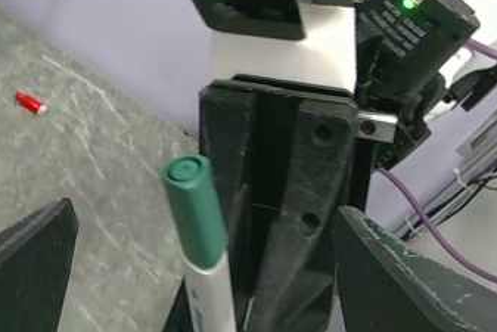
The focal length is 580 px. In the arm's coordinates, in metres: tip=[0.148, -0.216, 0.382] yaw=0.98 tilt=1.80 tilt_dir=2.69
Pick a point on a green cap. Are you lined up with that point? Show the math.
Green cap: pixel (188, 174)
Spot straight below the gripper: (203, 217)
Error right in the image ≈ -0.011 m
Error up in the image ≈ -0.002 m
Image right, in the arm's axes = (cos(yaw), sin(yaw)) = (cos(0.98), sin(0.98)) = (0.557, 0.830)
Image up, in the arm's axes = (-sin(yaw), cos(yaw)) = (-0.830, 0.557)
Move = error right · image right + error up · image up = -0.011 · (0.557, 0.830) + (-0.002) · (-0.830, 0.557) = (-0.004, -0.010) m
Goal = tip + move = (0.148, -0.216) + (-0.004, -0.010) = (0.144, -0.226) m
Distance to move = √((-0.004)² + (-0.010)²) = 0.011 m
Lined up (within 0.02 m)? 0.011 < 0.02, so yes
